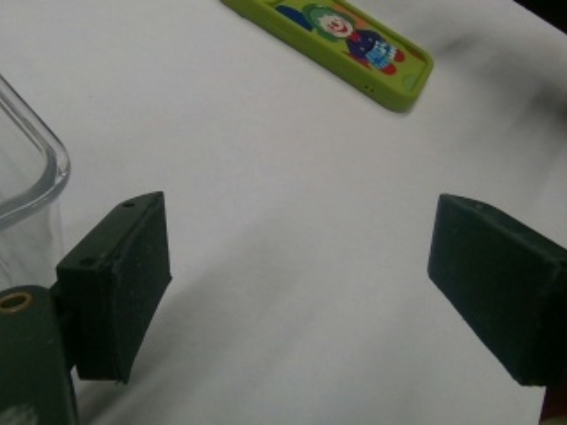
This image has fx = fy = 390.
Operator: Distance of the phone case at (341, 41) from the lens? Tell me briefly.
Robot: It's roughly 10.0 inches from the lens.
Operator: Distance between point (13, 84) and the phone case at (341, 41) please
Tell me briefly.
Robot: Around 7.5 inches.
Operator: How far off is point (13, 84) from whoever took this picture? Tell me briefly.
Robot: Somewhere near 6.1 inches.
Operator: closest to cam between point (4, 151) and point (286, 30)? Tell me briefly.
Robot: Point (4, 151).
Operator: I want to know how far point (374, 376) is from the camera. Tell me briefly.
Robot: Close to 5.6 inches.
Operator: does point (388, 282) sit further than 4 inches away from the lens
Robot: yes
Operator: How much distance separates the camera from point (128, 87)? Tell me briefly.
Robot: Maybe 7.0 inches.
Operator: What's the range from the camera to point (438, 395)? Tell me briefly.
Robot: Estimated at 5.8 inches.
